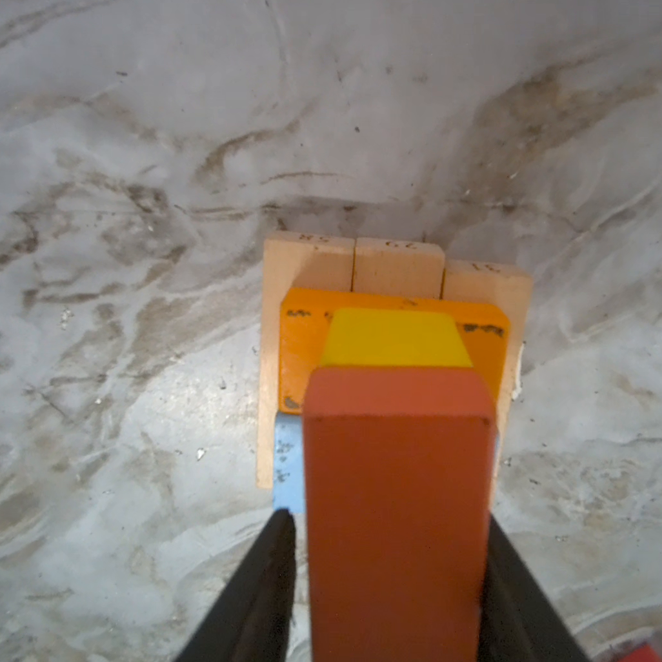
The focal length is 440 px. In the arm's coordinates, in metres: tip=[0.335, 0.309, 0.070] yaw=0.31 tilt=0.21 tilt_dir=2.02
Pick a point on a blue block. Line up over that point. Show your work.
Blue block: at (288, 462)
Where the gripper would land: (376, 534)
Gap right in the image: about -0.024 m
Gap up in the image: about 0.000 m
Image right, in the arm's axes = (cos(yaw), sin(yaw)) = (cos(0.31), sin(0.31)) = (0.952, 0.305)
Image up, in the arm's axes = (-sin(yaw), cos(yaw)) = (-0.305, 0.952)
Move = gap right * image right + gap up * image up = -0.024 * (0.952, 0.305) + 0.000 * (-0.305, 0.952) = (-0.023, -0.007) m
Goal = tip + move = (0.335, 0.309) + (-0.023, -0.007) = (0.312, 0.302) m
Distance to move = sqrt((-0.023)^2 + (-0.007)^2) = 0.024 m
Lined up already (within 0.02 m)? 0.024 >= 0.02, so no
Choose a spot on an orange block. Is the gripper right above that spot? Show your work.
Orange block: at (300, 344)
Where the gripper would land: (376, 534)
Gap right in the image: about -0.019 m
Gap up in the image: about 0.031 m
Image right, in the arm's axes = (cos(yaw), sin(yaw)) = (cos(0.31), sin(0.31)) = (0.952, 0.305)
Image up, in the arm's axes = (-sin(yaw), cos(yaw)) = (-0.305, 0.952)
Move = gap right * image right + gap up * image up = -0.019 * (0.952, 0.305) + 0.031 * (-0.305, 0.952) = (-0.028, 0.024) m
Goal = tip + move = (0.335, 0.309) + (-0.028, 0.024) = (0.307, 0.333) m
Distance to move = sqrt((-0.028)^2 + 0.024^2) = 0.037 m
Lined up (within 0.02 m)? 0.037 >= 0.02, so no
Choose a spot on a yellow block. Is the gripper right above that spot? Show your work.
Yellow block: at (396, 338)
Where the gripper would land: (376, 534)
Gap right in the image: about 0.004 m
Gap up in the image: about 0.040 m
Image right, in the arm's axes = (cos(yaw), sin(yaw)) = (cos(0.31), sin(0.31)) = (0.952, 0.305)
Image up, in the arm's axes = (-sin(yaw), cos(yaw)) = (-0.305, 0.952)
Move = gap right * image right + gap up * image up = 0.004 * (0.952, 0.305) + 0.040 * (-0.305, 0.952) = (-0.008, 0.039) m
Goal = tip + move = (0.335, 0.309) + (-0.008, 0.039) = (0.327, 0.348) m
Distance to move = sqrt((-0.008)^2 + 0.039^2) = 0.040 m
Lined up (within 0.02 m)? 0.040 >= 0.02, so no
